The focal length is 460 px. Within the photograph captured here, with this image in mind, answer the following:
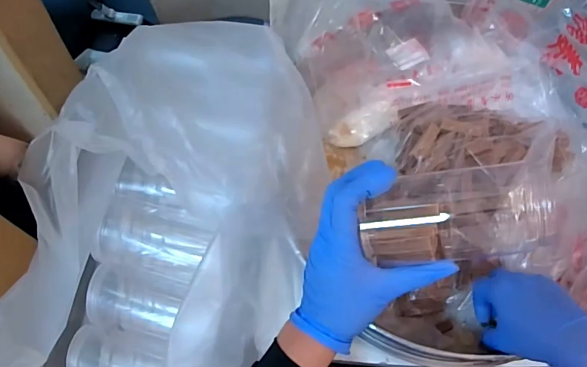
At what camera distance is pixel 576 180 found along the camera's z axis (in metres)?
0.449

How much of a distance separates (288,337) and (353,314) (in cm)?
6.0

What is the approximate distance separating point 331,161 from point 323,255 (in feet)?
0.726

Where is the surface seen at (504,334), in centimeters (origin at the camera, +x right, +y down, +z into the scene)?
(18.7, 14.0, 36.4)

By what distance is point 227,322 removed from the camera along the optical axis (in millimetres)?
412

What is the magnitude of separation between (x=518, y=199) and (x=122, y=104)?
386 millimetres

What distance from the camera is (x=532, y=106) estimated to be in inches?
21.35

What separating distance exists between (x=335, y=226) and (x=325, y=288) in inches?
2.04

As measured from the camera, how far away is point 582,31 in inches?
16.88

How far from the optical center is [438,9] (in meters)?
0.533

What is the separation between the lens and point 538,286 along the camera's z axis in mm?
360

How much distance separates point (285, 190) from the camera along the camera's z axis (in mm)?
406

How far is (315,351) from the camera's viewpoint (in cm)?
35.3

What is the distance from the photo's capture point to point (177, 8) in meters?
1.128

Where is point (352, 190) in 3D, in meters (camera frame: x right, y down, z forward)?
(0.044, 0.005, 0.339)

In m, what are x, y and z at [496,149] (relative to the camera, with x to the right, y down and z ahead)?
(0.238, -0.042, 0.498)
